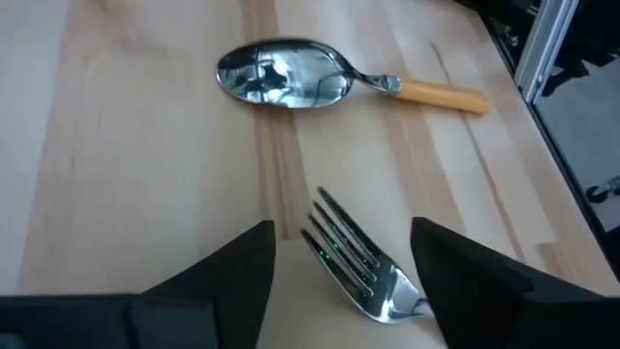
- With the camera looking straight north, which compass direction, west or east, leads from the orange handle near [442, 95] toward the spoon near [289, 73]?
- west
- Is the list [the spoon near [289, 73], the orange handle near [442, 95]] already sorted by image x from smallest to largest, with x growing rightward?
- yes
